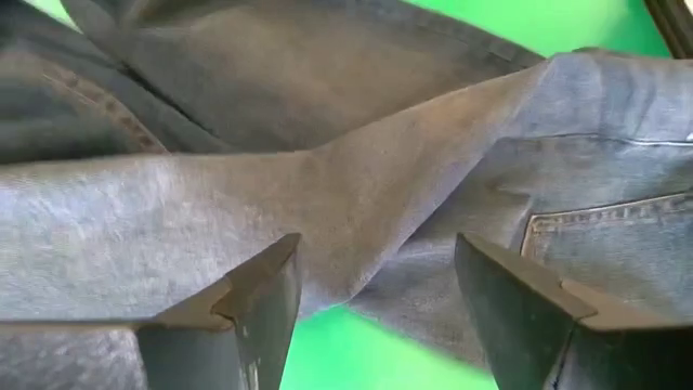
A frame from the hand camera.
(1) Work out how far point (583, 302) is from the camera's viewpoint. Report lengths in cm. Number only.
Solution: 6
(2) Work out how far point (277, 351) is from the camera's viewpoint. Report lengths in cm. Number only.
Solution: 8
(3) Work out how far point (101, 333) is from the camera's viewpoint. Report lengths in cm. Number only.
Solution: 3
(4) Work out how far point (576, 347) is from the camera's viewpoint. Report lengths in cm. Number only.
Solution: 6
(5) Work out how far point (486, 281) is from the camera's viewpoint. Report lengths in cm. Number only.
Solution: 9
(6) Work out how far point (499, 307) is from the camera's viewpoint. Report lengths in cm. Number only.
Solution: 8
